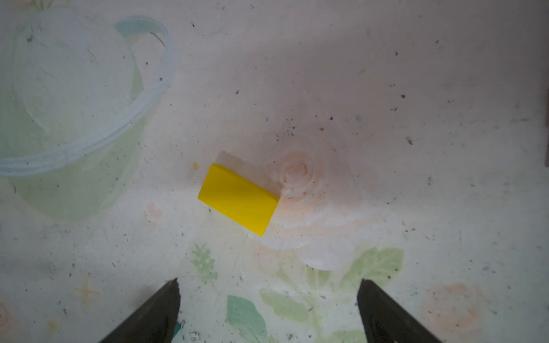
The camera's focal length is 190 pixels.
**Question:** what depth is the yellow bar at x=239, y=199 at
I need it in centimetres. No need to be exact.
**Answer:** 15 cm.

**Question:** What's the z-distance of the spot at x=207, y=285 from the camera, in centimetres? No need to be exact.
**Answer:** 18 cm.

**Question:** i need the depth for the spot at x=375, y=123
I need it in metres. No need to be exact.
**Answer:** 0.14 m.

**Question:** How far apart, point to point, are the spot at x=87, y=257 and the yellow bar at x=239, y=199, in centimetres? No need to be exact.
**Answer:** 18 cm.

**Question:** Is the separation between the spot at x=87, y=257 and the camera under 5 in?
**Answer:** No.

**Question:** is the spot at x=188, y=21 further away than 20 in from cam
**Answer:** No.

